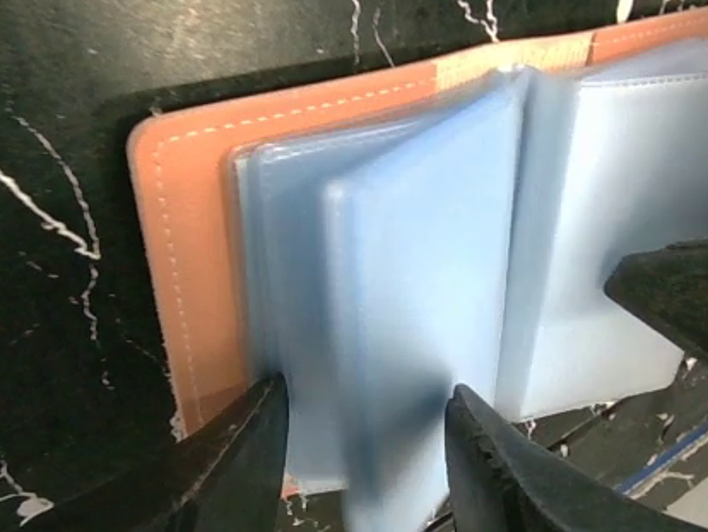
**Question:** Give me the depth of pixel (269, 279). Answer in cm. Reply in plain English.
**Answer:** In this image, the depth of pixel (269, 279) is roughly 12.4 cm.

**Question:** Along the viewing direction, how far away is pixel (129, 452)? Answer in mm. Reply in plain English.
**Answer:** Pixel (129, 452) appears at a camera distance of 139 mm.

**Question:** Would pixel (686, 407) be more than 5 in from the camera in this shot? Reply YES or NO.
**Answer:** YES.

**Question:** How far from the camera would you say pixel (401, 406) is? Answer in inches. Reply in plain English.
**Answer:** Relative to the camera, pixel (401, 406) sits at a depth of 5.3 in.

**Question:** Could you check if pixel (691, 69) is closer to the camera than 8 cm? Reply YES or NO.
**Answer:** NO.

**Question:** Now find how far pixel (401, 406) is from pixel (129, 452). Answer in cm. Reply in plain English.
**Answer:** The 3D distance between pixel (129, 452) and pixel (401, 406) comes to 5.8 cm.

